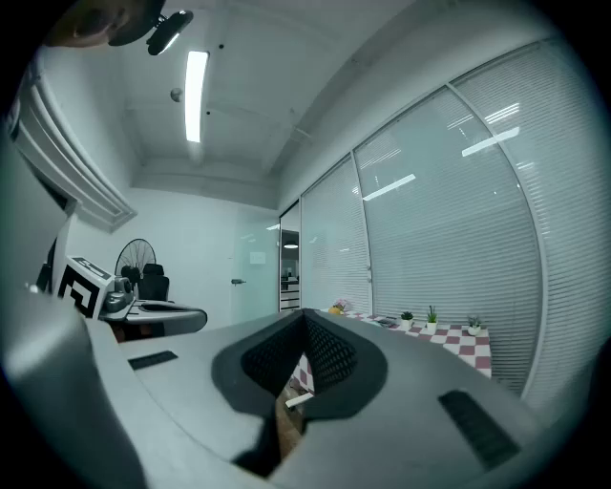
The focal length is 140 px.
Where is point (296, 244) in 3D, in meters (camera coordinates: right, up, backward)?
(-0.203, -0.050, -2.913)

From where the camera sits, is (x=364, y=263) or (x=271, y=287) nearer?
(x=364, y=263)

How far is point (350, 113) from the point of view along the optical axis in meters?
1.306

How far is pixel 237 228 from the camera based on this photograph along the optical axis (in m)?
2.396

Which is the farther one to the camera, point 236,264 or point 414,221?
point 236,264

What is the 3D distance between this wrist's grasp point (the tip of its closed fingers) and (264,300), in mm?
2610

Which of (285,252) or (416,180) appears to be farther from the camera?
(285,252)

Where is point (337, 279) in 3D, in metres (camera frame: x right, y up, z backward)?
(0.301, -0.367, -1.357)

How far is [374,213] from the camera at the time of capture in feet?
3.564

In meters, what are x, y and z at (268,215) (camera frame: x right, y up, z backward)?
(-0.735, 0.512, -2.742)

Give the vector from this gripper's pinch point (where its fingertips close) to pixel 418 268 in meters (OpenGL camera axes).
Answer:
(0.709, -0.118, -0.657)

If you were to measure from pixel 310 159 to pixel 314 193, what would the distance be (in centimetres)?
59.1

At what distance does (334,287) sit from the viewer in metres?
1.379

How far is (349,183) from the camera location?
4.423 feet

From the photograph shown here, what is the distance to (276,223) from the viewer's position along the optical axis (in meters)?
2.800

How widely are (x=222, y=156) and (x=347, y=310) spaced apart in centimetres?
327.1

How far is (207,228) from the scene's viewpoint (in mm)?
2145

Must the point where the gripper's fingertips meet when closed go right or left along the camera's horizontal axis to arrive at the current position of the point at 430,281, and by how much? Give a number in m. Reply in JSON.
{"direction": "right", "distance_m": 0.745}

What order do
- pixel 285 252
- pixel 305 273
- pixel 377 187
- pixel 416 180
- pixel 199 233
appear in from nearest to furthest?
pixel 416 180 < pixel 377 187 < pixel 305 273 < pixel 199 233 < pixel 285 252

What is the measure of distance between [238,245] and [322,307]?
1724 millimetres

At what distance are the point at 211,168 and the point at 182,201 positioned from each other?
2.860 feet

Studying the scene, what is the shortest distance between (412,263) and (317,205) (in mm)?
1274

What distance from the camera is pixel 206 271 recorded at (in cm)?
203.0

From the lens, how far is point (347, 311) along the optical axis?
3.623 ft

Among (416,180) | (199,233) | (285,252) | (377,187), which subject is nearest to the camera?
(416,180)

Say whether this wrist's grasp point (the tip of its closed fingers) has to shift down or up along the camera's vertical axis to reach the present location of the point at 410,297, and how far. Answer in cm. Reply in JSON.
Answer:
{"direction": "down", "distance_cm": 31.0}

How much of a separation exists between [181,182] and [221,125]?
122.5 cm
